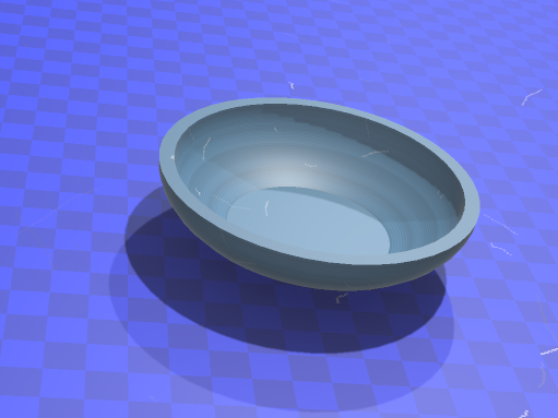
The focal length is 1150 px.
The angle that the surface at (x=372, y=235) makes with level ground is 0°.
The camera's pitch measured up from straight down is 59°.
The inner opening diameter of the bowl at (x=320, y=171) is 84 millimetres.
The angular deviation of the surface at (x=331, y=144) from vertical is 41°.
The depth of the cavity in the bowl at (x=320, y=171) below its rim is 20 millimetres.
